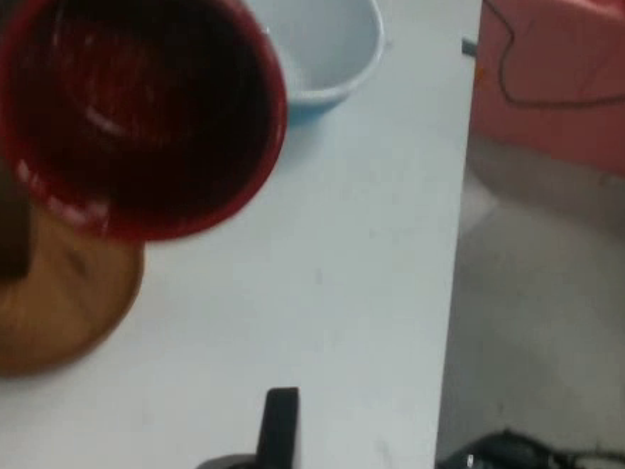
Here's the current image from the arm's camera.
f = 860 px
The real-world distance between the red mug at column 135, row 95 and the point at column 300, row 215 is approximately twenty-three centimetres.
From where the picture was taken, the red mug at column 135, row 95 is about thirty-eight centimetres away.
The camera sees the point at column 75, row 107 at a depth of thirty-eight centimetres.
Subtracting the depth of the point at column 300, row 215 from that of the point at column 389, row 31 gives twelve centimetres.
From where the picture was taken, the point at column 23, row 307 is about fifty centimetres away.
